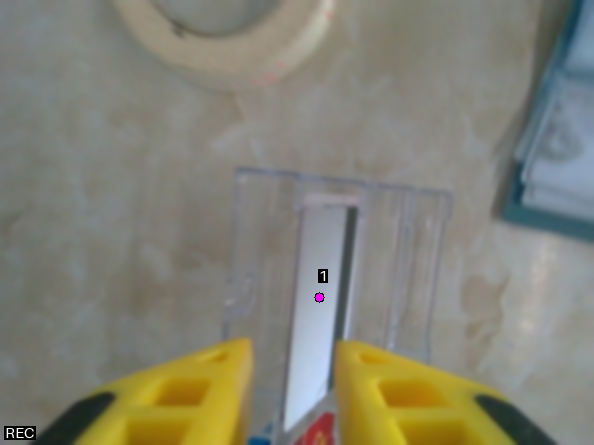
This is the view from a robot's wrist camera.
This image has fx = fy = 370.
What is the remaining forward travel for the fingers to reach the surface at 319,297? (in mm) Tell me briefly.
50 millimeters.
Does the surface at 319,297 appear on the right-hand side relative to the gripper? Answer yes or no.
Yes
